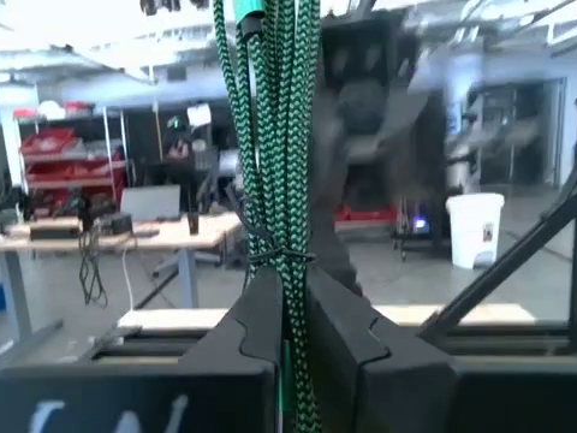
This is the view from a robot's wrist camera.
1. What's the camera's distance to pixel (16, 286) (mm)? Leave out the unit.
2306
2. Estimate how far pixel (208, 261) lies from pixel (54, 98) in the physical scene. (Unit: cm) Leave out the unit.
291.6
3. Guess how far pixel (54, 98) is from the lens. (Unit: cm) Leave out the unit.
449.0
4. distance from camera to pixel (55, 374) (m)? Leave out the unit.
0.033
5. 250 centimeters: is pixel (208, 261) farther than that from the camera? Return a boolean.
true
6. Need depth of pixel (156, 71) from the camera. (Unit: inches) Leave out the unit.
181.4
